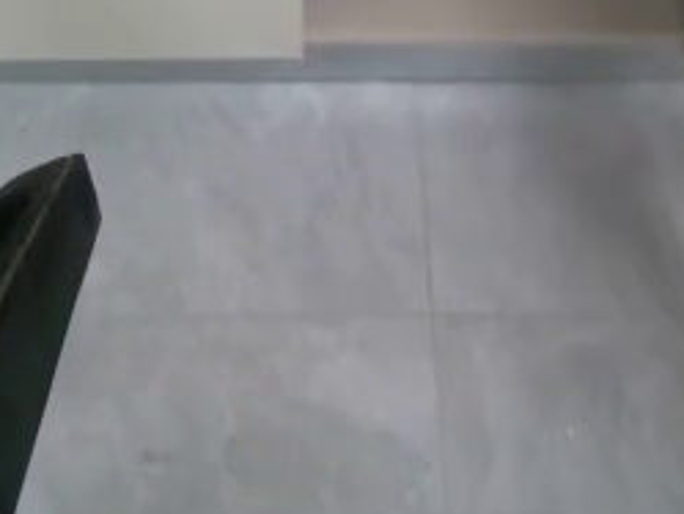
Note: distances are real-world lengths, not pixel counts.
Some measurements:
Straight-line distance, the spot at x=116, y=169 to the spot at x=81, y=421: 253 mm.
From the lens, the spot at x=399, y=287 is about 885 mm away.
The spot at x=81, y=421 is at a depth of 823 mm.
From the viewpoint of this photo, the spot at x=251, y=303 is 870 mm away.
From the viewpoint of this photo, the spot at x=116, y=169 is 907 mm away.
